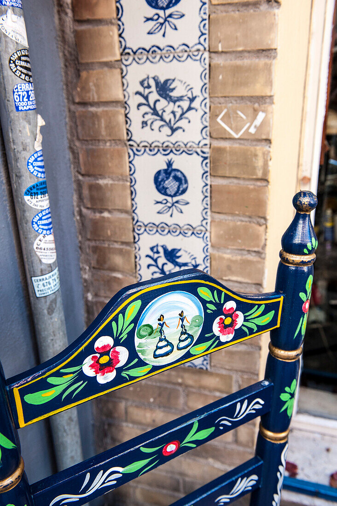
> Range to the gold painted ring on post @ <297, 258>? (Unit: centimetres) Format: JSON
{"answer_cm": 72.3}
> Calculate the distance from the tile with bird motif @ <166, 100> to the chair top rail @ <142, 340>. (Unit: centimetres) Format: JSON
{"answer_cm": 44.4}
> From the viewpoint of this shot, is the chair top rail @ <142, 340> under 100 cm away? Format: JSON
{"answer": true}
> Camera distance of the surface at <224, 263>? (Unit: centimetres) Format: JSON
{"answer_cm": 99.3}
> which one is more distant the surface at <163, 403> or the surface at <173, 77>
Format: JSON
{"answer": "surface at <163, 403>"}
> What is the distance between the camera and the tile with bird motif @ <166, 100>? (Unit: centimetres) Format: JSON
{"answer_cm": 91.5}
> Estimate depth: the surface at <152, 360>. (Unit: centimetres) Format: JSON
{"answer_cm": 66.5}
